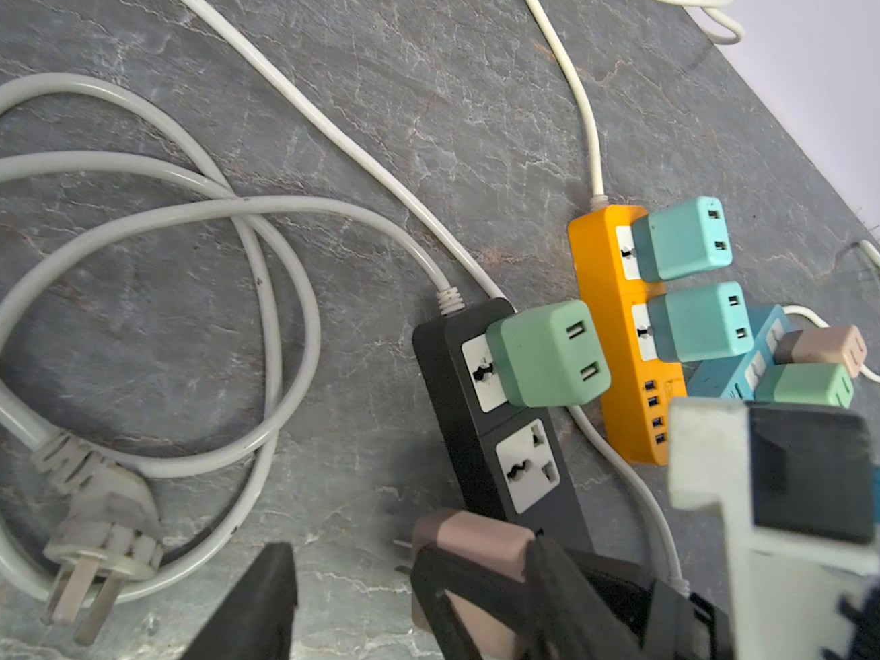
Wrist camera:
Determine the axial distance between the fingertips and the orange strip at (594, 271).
222 mm

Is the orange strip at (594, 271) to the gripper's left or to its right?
right

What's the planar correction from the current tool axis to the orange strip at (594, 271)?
right: 133 mm and down: 27 mm

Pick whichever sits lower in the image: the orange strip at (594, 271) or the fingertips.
the fingertips

